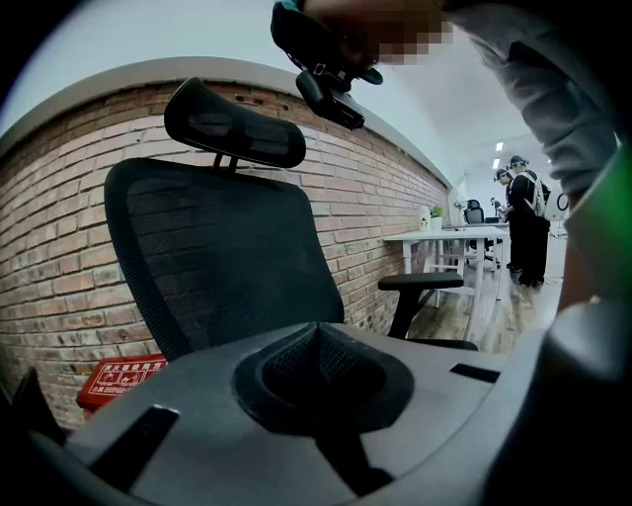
The z-distance from the camera to the surface at x=240, y=299 is 27.6 centimeters.
Looking through the camera, the surface at x=281, y=207 is about 44.2 centimeters away.
Between the surface at x=404, y=278 and the surface at x=423, y=143, the lens is nearest to the surface at x=404, y=278.
